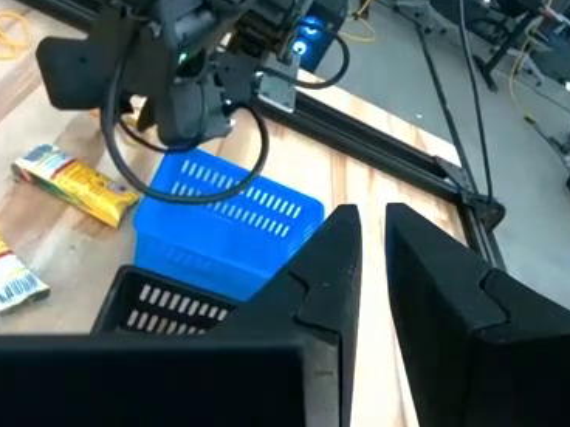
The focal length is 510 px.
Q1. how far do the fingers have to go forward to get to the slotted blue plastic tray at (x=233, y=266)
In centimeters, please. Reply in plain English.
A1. In the pointing direction, the distance still to close between the jaws and the slotted blue plastic tray is 21.8 cm.

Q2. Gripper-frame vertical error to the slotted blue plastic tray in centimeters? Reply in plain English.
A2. Relative to where the jaws point in the wrist view, the slotted blue plastic tray is 15.7 cm down.

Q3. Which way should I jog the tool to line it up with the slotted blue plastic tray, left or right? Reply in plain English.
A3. The lateral correction needed for the slotted blue plastic tray is to the left.

